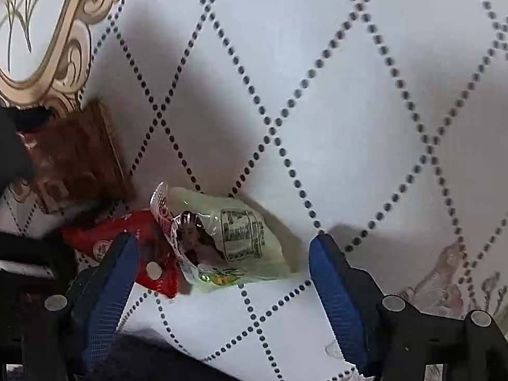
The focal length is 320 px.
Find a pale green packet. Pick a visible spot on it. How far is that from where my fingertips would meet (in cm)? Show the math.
Where the fingertips would meet: at (225, 242), depth ≈ 12.9 cm
Pale green packet: at (223, 242), depth ≈ 12.9 cm
Ahead = object depth − fingertip depth = 12.9 − 12.9 = 0.0 cm
Right of the fingertips ≈ -0.1 cm
Down from the fingertips ≈ 0.0 cm
Straight-line distance = √(ahead² + right² + down²) = √(0.0² + (-0.1)² + 0.0²) = 0.1 cm
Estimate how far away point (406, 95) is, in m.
0.102
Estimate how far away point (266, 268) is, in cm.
12.8
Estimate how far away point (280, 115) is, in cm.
12.2
